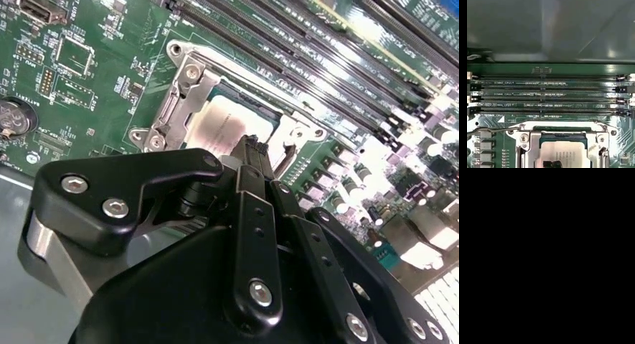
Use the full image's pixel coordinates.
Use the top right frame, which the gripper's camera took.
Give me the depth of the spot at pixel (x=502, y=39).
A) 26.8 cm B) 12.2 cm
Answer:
B
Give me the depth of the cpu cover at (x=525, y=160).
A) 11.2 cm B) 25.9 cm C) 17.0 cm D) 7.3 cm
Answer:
C
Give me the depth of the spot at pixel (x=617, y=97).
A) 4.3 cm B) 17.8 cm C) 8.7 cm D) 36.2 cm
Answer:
B
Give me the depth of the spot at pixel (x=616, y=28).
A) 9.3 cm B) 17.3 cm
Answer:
A
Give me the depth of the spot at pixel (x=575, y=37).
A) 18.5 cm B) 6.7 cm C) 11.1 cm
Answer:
C
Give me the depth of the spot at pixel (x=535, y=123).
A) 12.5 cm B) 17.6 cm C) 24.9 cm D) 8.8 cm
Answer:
B
